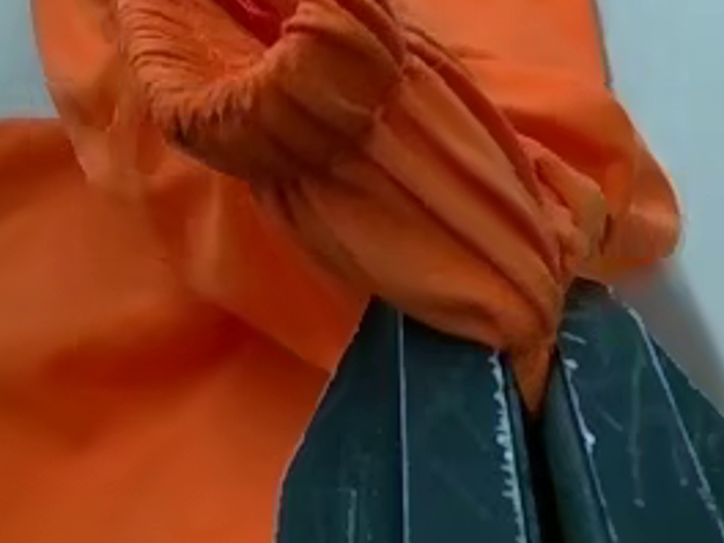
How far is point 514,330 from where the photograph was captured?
75 millimetres

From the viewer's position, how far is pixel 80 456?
24.0 cm

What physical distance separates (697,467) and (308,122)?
0.036m

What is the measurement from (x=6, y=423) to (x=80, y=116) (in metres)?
0.072

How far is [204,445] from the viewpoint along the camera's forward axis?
23.2 centimetres

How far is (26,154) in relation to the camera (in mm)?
312

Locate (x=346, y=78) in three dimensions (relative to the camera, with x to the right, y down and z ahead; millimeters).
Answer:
(-1, -14, 79)

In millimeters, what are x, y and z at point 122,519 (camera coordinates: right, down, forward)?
(-48, 50, 226)

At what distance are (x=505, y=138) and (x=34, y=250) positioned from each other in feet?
0.704

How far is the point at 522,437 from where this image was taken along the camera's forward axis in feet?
0.223

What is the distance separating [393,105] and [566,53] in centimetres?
24.4

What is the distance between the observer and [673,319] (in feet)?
0.896

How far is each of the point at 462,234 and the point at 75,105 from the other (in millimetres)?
160

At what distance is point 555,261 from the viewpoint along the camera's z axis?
0.079m

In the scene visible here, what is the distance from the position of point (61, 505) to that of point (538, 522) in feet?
0.602

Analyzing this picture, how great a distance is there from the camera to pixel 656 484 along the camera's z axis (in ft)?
0.215

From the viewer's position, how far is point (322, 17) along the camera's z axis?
0.254ft

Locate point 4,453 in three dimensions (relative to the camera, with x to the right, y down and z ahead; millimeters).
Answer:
(-77, 39, 241)
